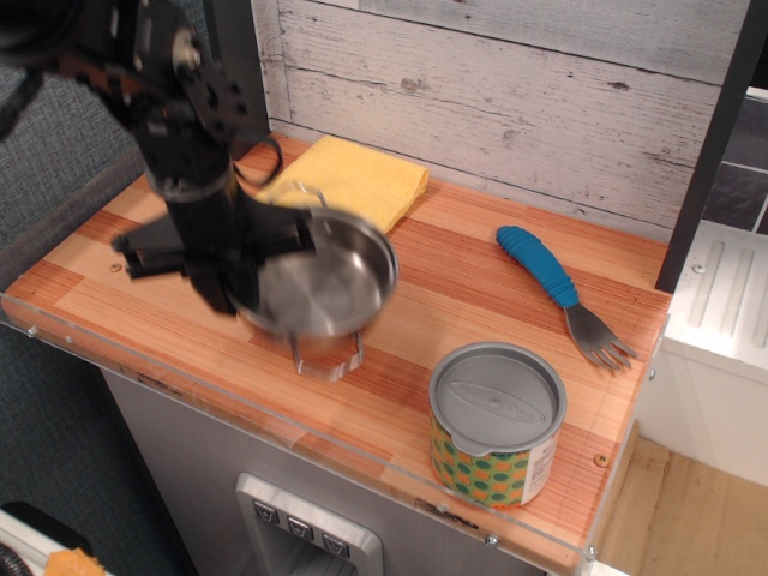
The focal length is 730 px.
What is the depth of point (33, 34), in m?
0.21
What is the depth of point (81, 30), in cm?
21.8
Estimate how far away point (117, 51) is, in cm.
25.6
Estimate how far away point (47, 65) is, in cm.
25.6
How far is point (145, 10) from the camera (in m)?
0.26
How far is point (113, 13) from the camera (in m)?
0.25
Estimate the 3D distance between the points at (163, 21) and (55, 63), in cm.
4.5
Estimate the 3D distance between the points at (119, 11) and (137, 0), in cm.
0.8
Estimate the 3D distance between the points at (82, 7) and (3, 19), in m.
0.02
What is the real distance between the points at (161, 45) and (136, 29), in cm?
1.7
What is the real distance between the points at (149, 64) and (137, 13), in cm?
1.8
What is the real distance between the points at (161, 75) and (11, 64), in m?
0.05
